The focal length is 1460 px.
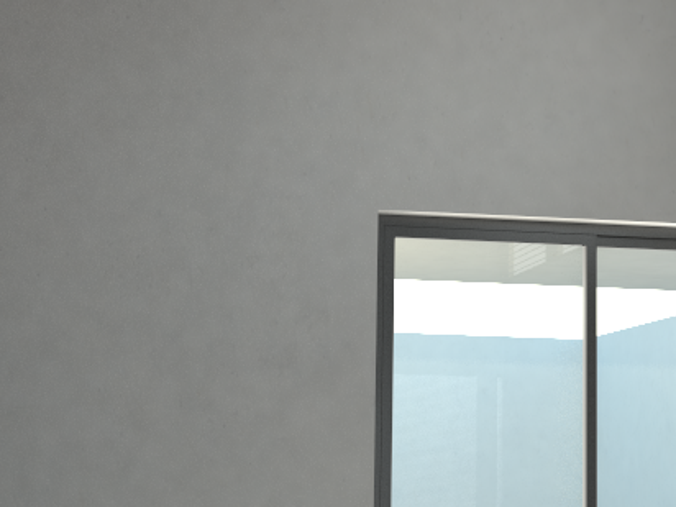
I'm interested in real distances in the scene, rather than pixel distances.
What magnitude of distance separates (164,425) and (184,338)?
380 millimetres

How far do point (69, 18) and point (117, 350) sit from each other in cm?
145

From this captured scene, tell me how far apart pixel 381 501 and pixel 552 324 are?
3.64 ft

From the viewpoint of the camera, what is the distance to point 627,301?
670cm

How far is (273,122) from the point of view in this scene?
251 inches

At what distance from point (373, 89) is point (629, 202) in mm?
1251

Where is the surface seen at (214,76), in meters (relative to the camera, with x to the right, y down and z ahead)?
(-0.54, -0.77, 6.37)

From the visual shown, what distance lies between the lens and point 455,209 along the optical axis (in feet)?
21.3

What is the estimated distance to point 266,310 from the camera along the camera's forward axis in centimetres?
625

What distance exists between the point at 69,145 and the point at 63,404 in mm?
1113

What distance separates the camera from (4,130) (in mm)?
6163

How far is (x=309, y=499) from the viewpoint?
6164mm

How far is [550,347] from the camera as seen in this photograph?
6568 mm

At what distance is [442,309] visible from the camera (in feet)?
21.3

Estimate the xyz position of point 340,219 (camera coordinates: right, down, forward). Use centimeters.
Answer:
(1, -15, 637)

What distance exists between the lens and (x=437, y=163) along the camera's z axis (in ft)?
21.3

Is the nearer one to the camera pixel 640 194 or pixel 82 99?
pixel 82 99

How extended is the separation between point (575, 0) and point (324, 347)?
1953mm

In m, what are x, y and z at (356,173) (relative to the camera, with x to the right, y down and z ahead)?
(0.08, -0.35, 6.42)
